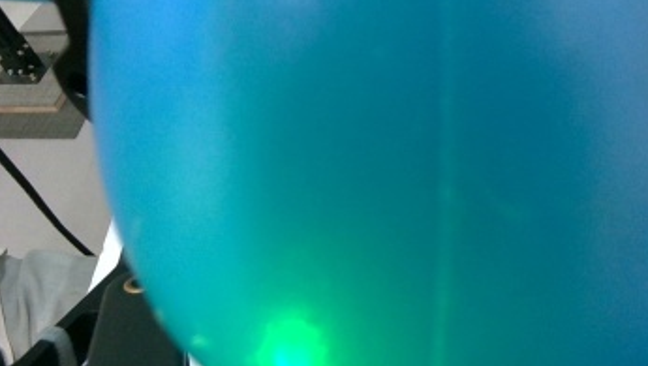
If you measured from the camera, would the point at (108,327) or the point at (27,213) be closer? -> the point at (108,327)
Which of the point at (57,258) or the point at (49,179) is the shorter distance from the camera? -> the point at (57,258)
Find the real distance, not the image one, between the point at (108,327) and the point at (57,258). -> roughly 432 mm
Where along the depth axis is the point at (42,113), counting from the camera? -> roughly 1356 mm
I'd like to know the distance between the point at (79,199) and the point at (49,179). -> roughly 145 mm
